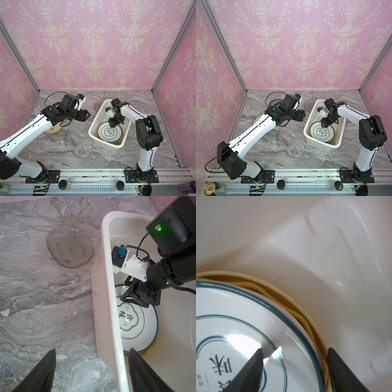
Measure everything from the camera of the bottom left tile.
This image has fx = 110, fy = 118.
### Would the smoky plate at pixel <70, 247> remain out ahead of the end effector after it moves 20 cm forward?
yes

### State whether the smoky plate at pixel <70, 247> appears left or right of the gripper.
left

